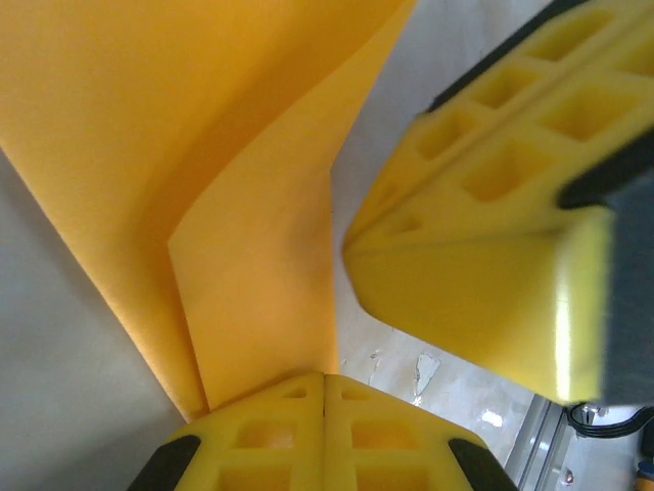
Based on this photo, what's the distance between the spot at pixel (311,148) and the paper at (257,235)? Roughly is fine. -> 22 millimetres
I need to know which of the spot at pixel (122,181) and the spot at pixel (311,148) is farther from the camera. -> The spot at pixel (311,148)
Is the spot at pixel (287,64) less than 200 millimetres from the camera? -> Yes
